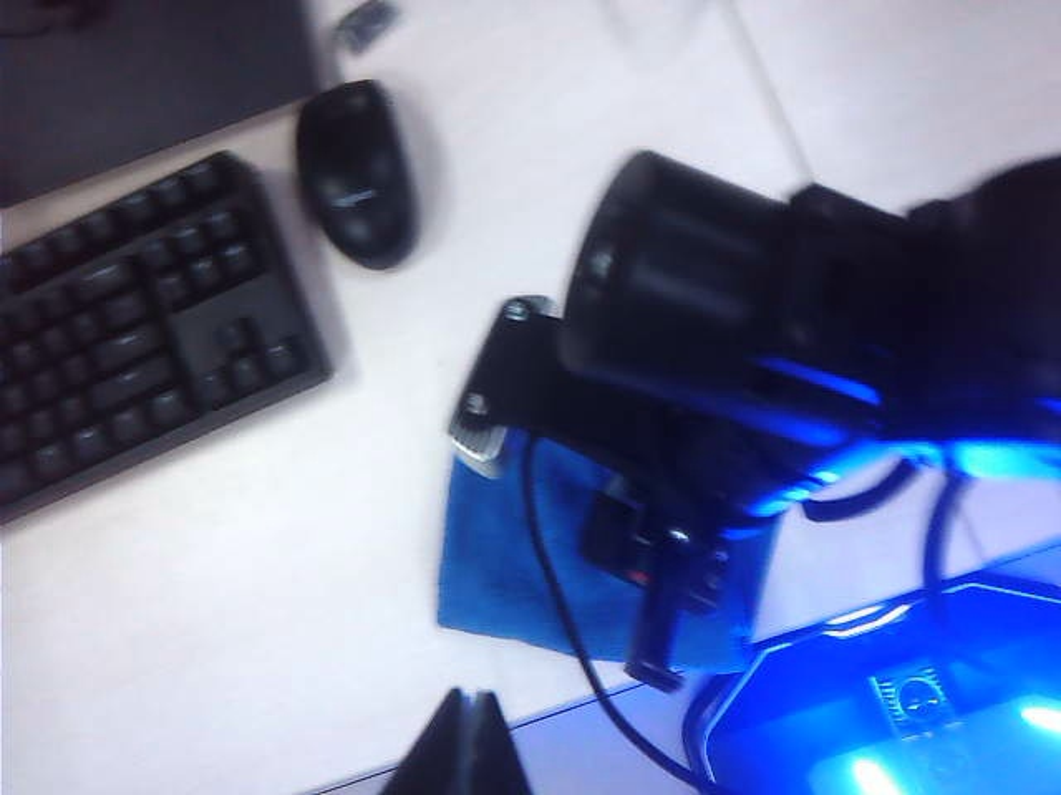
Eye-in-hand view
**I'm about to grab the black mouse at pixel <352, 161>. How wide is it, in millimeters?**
58 mm

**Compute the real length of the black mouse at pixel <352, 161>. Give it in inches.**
4.2 in

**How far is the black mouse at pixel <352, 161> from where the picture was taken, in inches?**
16.0 in

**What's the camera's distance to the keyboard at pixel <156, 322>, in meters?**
0.408 m

